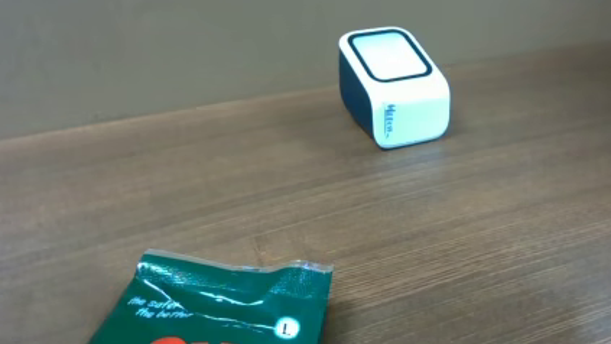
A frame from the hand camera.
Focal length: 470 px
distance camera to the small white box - 0.461 metres.
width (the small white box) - 0.112 metres.
